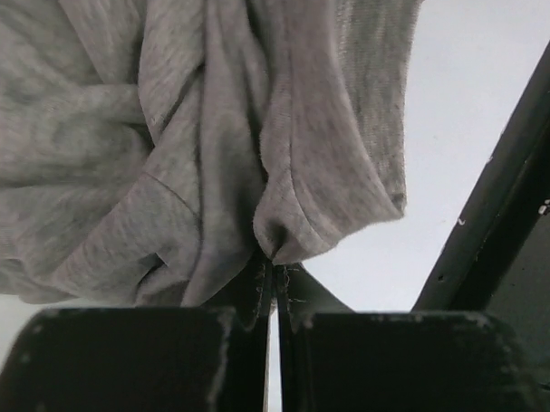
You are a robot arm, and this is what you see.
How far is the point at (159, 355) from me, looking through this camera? ~3.1 cm
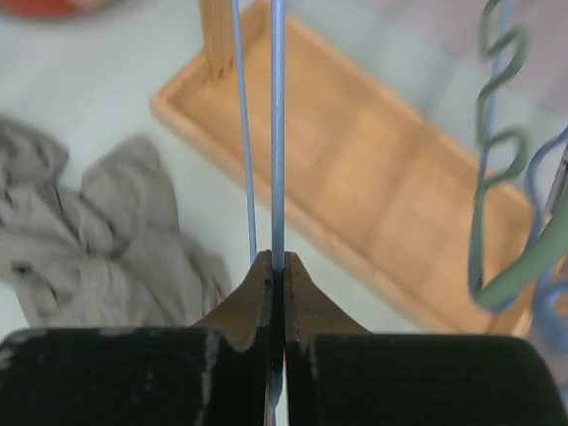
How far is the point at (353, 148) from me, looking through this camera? ~57.3 cm
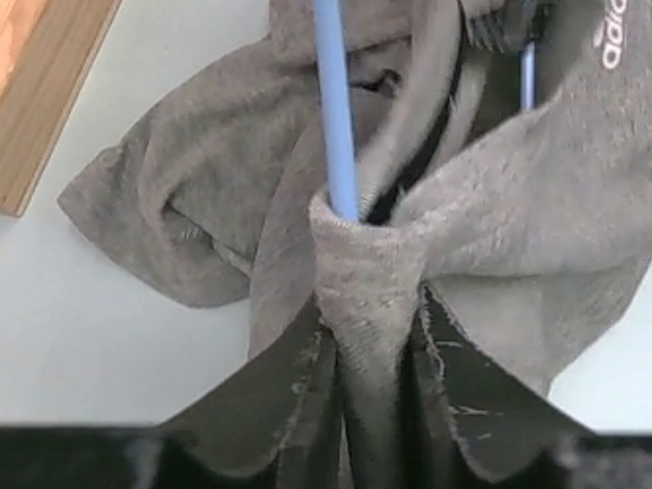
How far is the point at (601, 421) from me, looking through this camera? ~32.7 cm
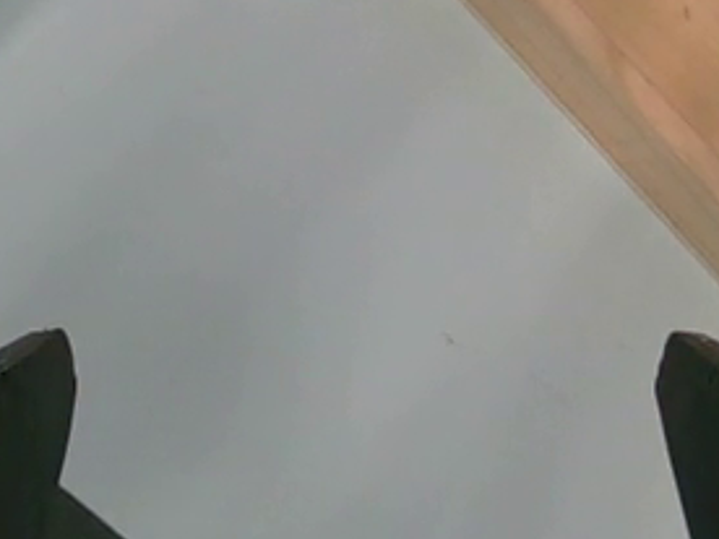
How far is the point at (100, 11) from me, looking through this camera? ~49.9 cm
